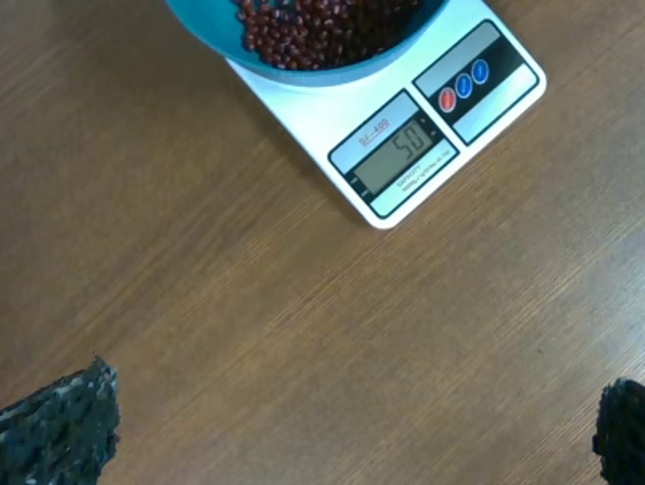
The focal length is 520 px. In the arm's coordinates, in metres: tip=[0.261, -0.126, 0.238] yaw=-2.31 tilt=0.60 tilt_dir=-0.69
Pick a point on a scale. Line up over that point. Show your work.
Scale: at (392, 129)
Going straight down, the gripper lands at: (375, 324)
Offset right in the picture ≈ 0.009 m
Offset up in the picture ≈ 0.125 m
Picture right, in the arm's axes = (cos(yaw), sin(yaw)) = (cos(-2.31), sin(-2.31)) = (-0.674, -0.739)
Picture up, in the arm's axes = (-sin(yaw), cos(yaw)) = (0.739, -0.674)
Move = offset right × picture right + offset up × picture up = 0.009 × (-0.674, -0.739) + 0.125 × (0.739, -0.674) = (0.086, -0.091) m
New position = tip + move = (0.261, -0.126) + (0.086, -0.091) = (0.347, -0.217) m
Distance to move = √(0.086² + (-0.091)²) = 0.125 m
Lined up before the move (within 0.02 m)? 0.125 ≥ 0.02, so no
